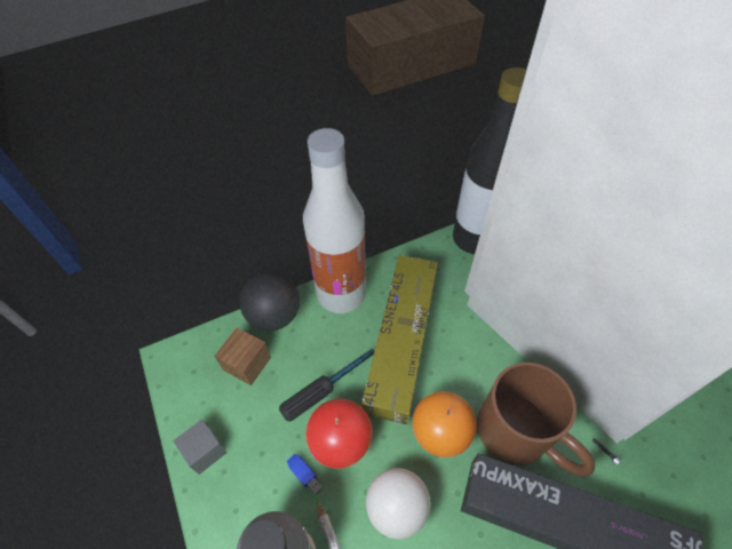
Operator: How far off is the screwdriver near (317, 390) from whoever took this picture?
Robot: Roughly 0.50 m
Operator: need distance the surface at (602, 382) to the cube near (199, 446)
Robot: Roughly 0.38 m
Operator: How far into the scene is the surface at (448, 62), counting from the camera?
Robot: Roughly 2.25 m
Operator: farther from camera: the ball near (398, 503) or the surface at (395, 399)?
Robot: The surface at (395, 399)
Operator: What's the as-the-crow-flies distance from the screwdriver near (317, 390) to the box near (564, 512)?
Robot: Roughly 0.25 m
